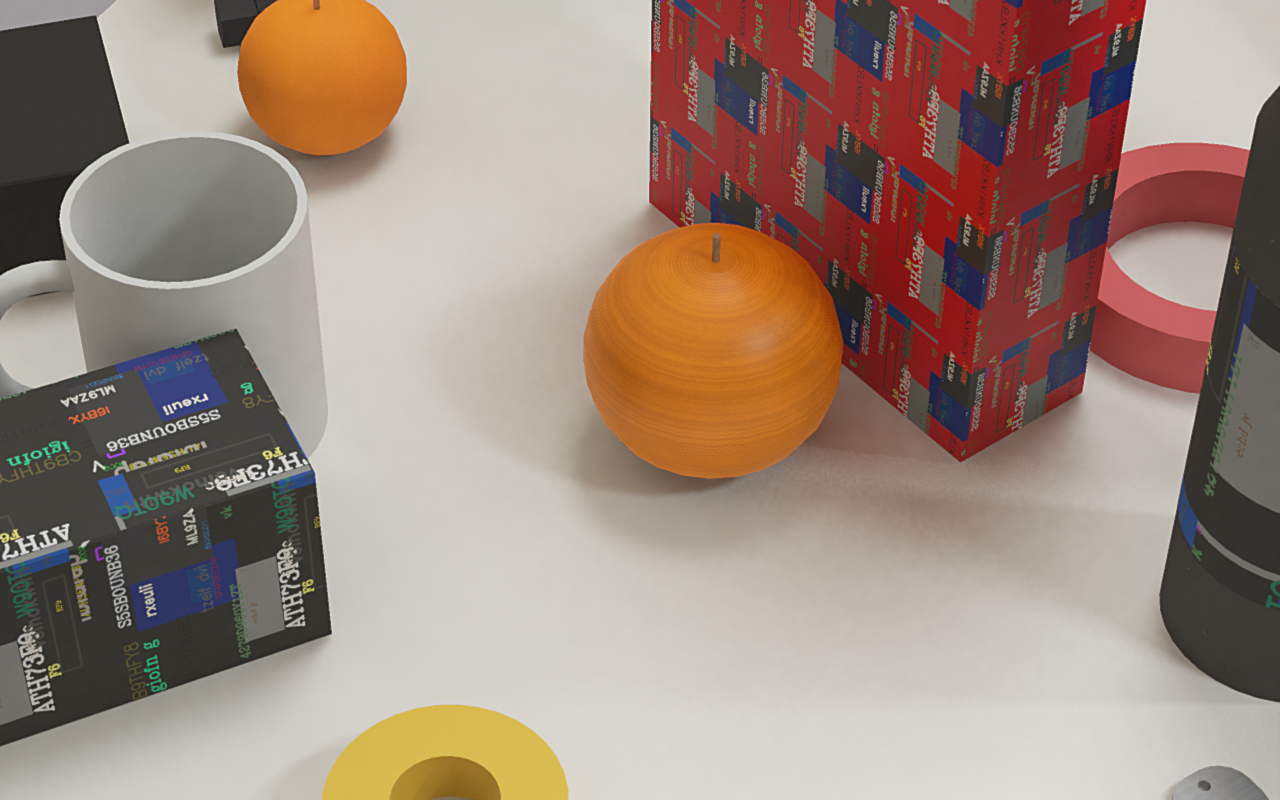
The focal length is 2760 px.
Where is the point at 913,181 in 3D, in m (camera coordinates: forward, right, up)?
(0.867, 0.086, 0.069)

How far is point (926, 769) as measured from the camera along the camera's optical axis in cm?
82.3

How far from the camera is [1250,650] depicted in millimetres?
832

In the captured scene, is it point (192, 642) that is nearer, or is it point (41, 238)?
point (192, 642)

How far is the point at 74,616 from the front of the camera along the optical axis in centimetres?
80.4

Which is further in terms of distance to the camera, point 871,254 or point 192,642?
point 871,254

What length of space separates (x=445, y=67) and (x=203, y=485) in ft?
1.026

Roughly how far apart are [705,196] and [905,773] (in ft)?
0.809

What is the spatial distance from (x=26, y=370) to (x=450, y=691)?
20.9 centimetres

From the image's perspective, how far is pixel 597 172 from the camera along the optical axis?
3.363 feet

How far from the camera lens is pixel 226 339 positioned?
84.9 centimetres

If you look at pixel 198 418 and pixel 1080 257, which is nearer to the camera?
pixel 198 418

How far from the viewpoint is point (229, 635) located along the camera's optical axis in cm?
83.8

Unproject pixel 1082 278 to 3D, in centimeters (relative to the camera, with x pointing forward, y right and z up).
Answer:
(89.7, 14.4, 4.0)

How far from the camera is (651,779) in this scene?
0.819 meters

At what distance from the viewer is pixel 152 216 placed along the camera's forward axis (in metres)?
0.908

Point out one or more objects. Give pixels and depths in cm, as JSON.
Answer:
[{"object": "mug", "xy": [187, 236], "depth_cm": 91.8}]

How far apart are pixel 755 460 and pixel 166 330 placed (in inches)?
7.47
